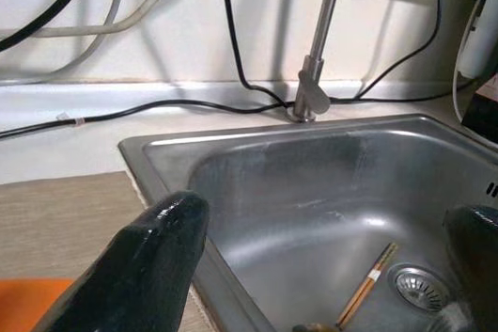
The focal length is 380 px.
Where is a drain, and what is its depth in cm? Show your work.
Pixel: (419, 287)
Edges: (395, 276), (447, 302)
Size in pixels = √((447 − 395)² + (302 − 276)²) = 58 px
Physical size ≈ 8.7 cm
Depth = focal length × physical size / size in pixels = 380 × 8.7 / 58 = 57.0 cm
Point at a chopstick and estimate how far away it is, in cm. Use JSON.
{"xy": [365, 288], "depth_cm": 57.1}
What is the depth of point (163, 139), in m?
0.436
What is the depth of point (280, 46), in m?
0.560
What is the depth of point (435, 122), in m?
0.688
